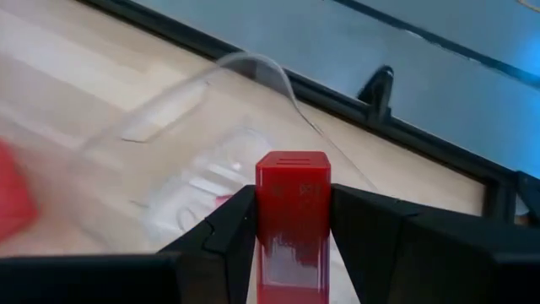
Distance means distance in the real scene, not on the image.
A straight line from the spot at pixel (124,181) to the spot at pixel (247,228) would be 23.0 centimetres long.
The spot at pixel (221,96) and the spot at pixel (273,247) are 24.2 centimetres apart.
In camera coordinates, the spot at pixel (273,247) has a depth of 9.7 centimetres.
From the viewpoint of this photo, the spot at pixel (129,231) is 25.3 centimetres away.
Seen from the camera, the spot at pixel (203,243) lies at a depth of 6.1 centimetres.
Measured from the camera, the farther of the spot at pixel (22,73) and the spot at pixel (247,228) is the spot at pixel (22,73).
The camera depth at the spot at pixel (221,96) is 31.2 centimetres.
